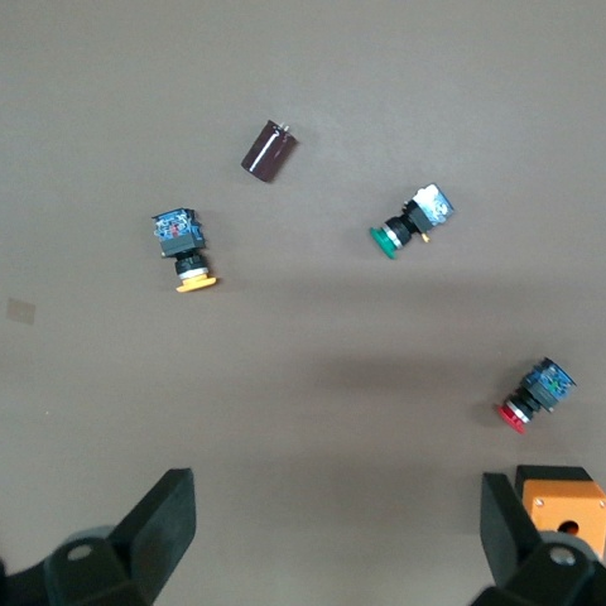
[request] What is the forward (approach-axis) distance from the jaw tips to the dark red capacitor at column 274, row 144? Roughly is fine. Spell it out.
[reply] three hundred sixteen millimetres
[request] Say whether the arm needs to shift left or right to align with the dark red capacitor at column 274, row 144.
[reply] left
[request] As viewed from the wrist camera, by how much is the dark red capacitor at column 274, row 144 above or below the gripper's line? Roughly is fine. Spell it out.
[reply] up: one hundred seventy-five millimetres
